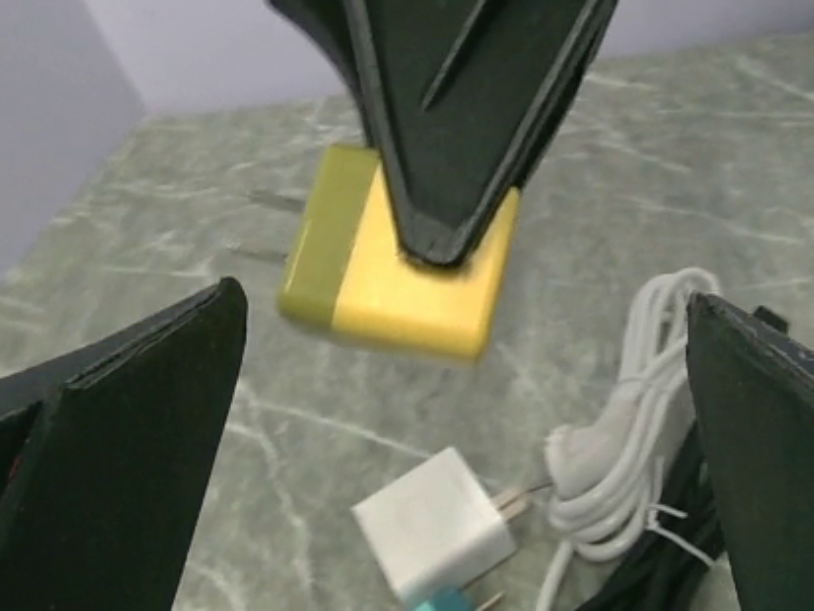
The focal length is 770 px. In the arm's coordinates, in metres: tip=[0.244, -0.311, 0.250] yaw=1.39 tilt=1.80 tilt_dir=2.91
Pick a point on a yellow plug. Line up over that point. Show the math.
Yellow plug: at (347, 284)
Where the gripper would land: (477, 351)
Error right in the image ≈ -0.024 m
Error up in the image ≈ 0.010 m
Image right, in the arm's axes = (cos(yaw), sin(yaw)) = (cos(1.39), sin(1.39)) = (0.180, 0.984)
Image up, in the arm's axes = (-sin(yaw), cos(yaw)) = (-0.984, 0.180)
Move = error right × image right + error up × image up = -0.024 × (0.180, 0.984) + 0.010 × (-0.984, 0.180) = (-0.014, -0.022) m
Goal = tip + move = (0.244, -0.311) + (-0.014, -0.022) = (0.230, -0.333) m
Length of the move = √((-0.014)² + (-0.022)²) = 0.026 m
Lined up to begin with (within 0.02 m)? 0.026 ≥ 0.02, so no
